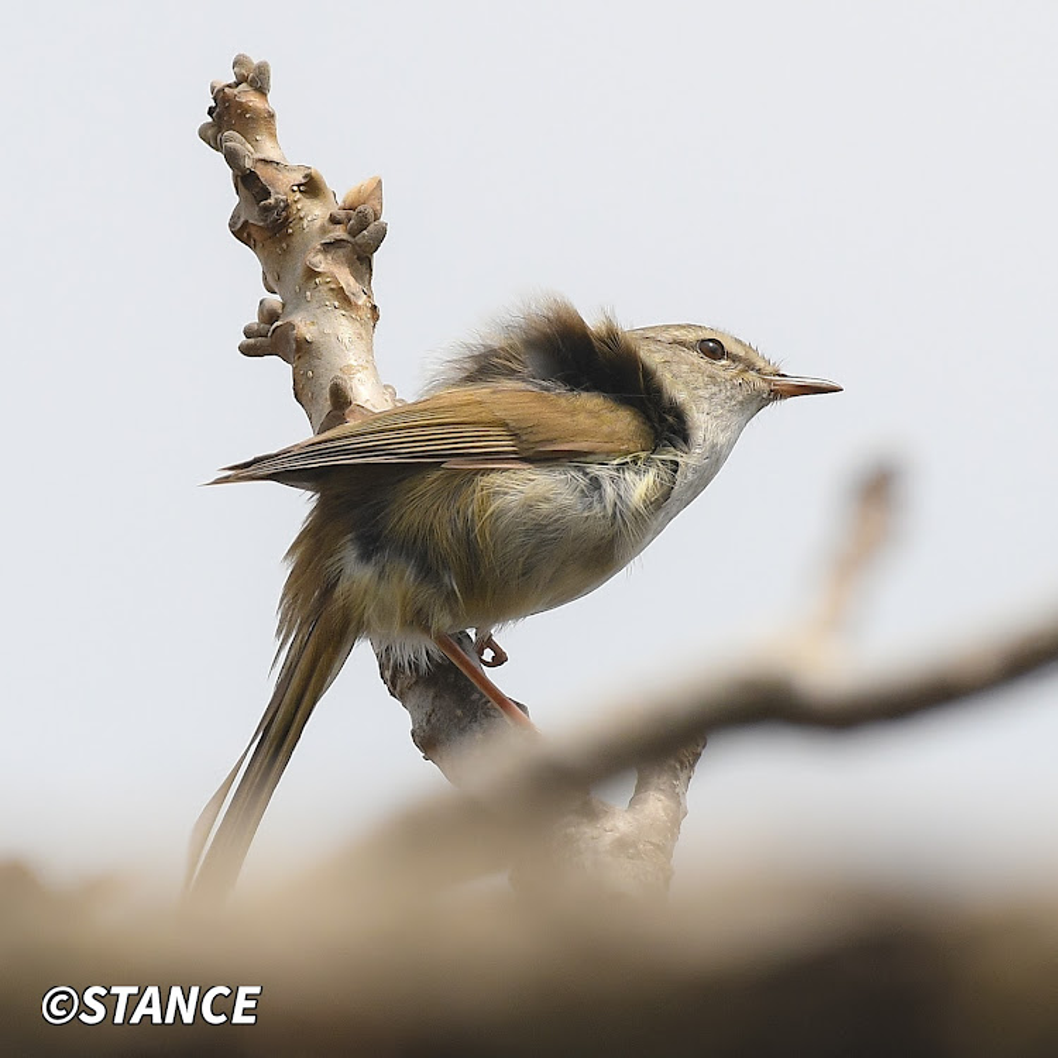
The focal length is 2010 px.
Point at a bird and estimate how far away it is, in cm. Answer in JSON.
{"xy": [487, 512], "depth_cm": 28.1}
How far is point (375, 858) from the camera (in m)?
0.131
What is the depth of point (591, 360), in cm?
30.6
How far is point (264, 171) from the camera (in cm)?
30.7
